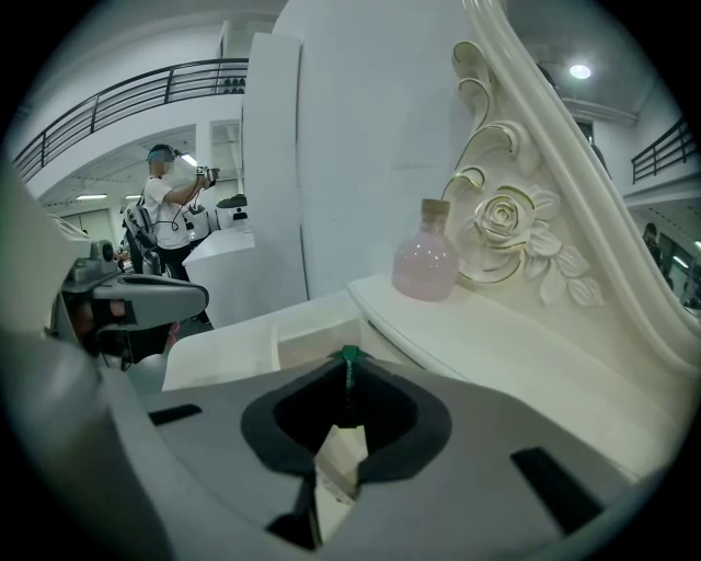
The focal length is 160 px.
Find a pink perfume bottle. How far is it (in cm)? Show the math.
Pixel: (424, 273)
Endpoints: (400, 245), (457, 253)
Size in pixels = √((457 − 400)² + (253 − 245)²) = 58 px
True size ≈ 6.3 cm
Depth = focal length × true size / size in pixels = 160 × 6.3 / 58 = 17.4 cm
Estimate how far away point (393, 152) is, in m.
0.270
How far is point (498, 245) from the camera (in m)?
0.135
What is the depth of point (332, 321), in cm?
26.9
